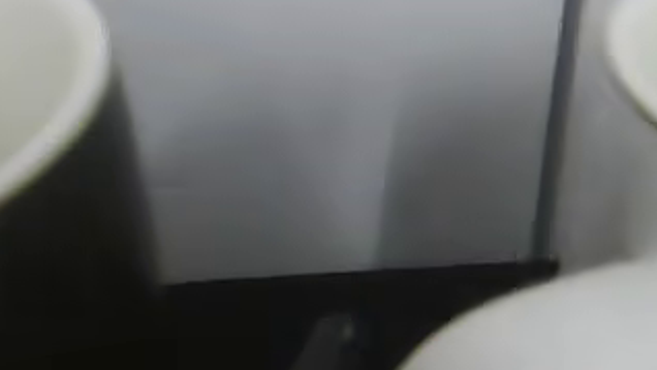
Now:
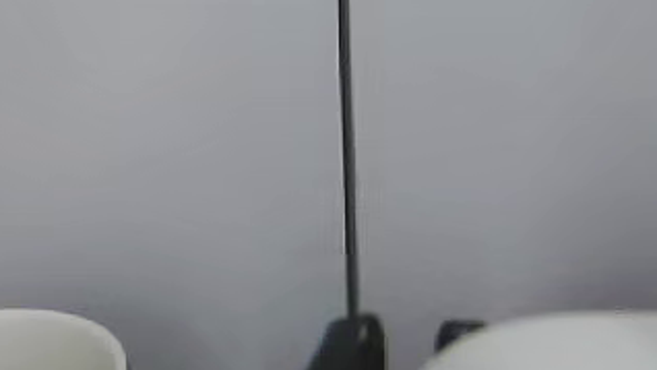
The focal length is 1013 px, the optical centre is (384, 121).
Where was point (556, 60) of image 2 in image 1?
out of view
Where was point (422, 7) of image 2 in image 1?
out of view
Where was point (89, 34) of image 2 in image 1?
out of view
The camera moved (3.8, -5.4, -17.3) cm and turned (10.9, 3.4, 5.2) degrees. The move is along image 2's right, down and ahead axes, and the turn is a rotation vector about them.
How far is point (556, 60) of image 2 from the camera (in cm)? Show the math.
Same point in image 1: out of view, so can't triangulate
Depth by eye ≈ 41.6 cm
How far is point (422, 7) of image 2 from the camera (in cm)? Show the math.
Same point in image 1: out of view, so can't triangulate
Depth by eye ≈ 39.4 cm
